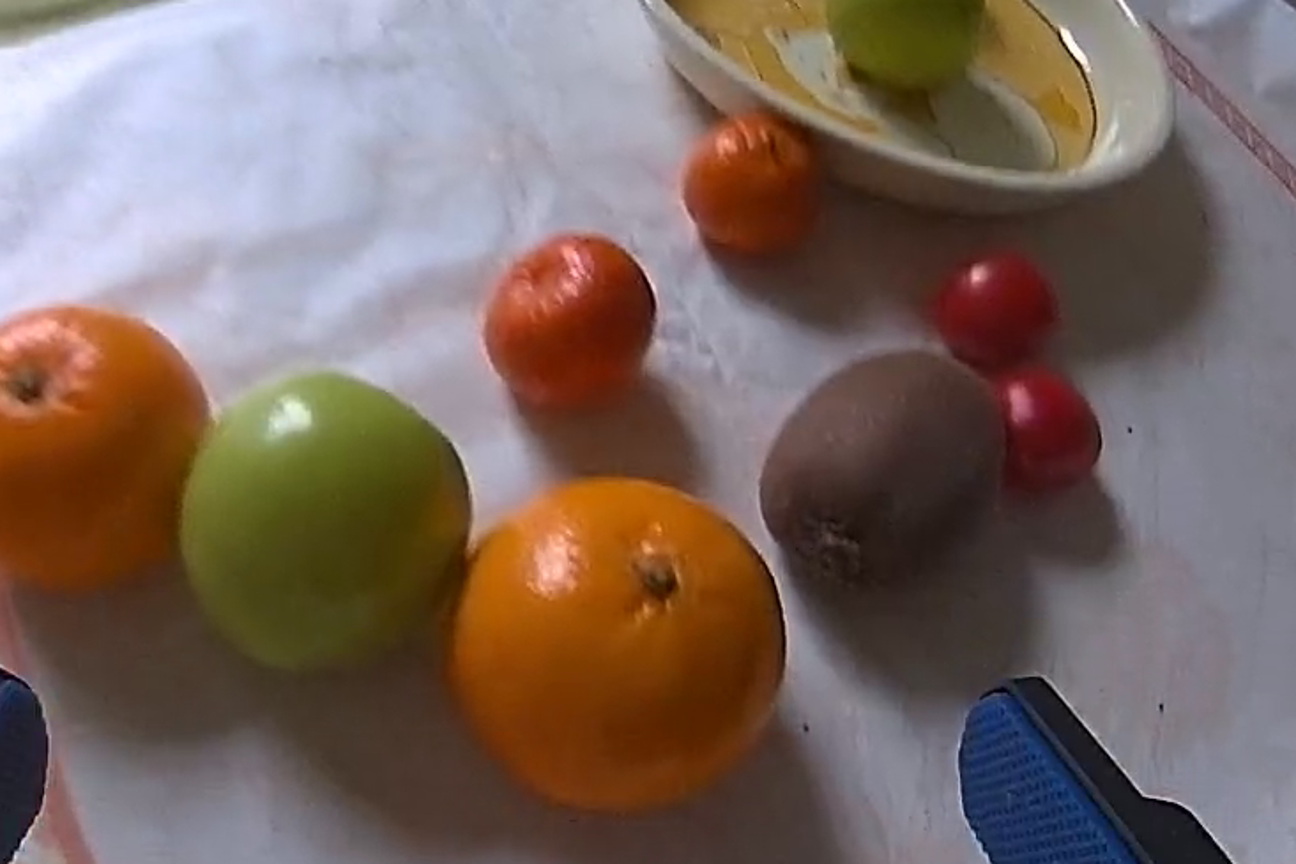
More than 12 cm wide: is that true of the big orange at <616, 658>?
no

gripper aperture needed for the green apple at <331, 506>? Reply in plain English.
I'd put it at 5.1 cm.

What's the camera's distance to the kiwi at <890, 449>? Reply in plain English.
Around 21.2 cm.

